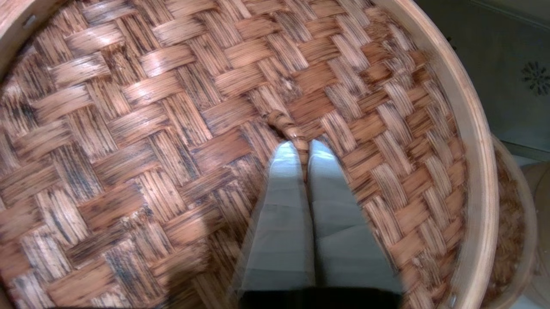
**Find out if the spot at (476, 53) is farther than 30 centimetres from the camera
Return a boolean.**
true

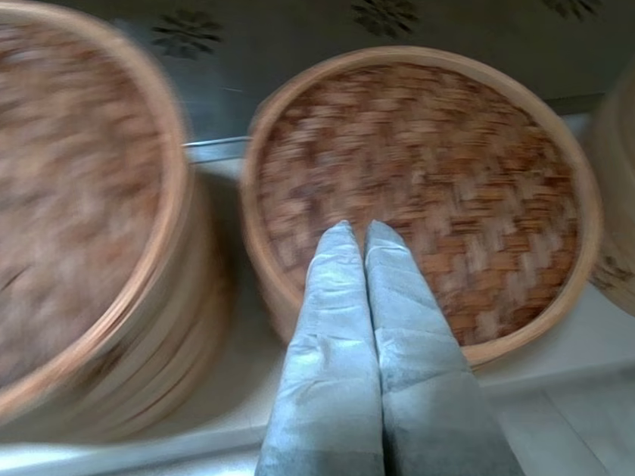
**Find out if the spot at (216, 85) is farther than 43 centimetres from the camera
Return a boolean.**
true

